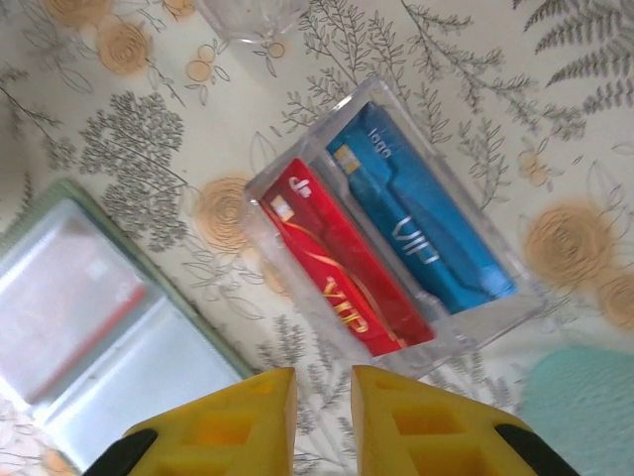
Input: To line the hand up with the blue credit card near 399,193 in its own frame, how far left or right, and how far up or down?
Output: right 30 mm / up 24 mm
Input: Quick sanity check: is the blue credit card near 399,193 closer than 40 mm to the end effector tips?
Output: no
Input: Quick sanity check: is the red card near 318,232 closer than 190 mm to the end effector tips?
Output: yes
